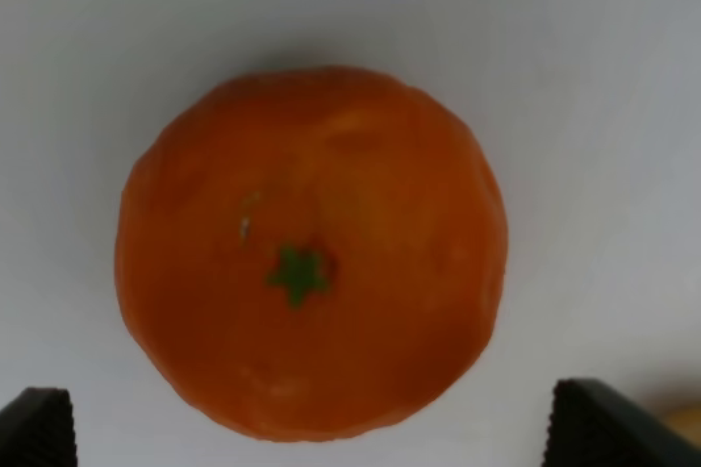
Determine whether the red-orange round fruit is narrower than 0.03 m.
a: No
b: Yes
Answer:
a: No
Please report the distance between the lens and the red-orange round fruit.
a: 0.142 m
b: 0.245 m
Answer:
a: 0.142 m
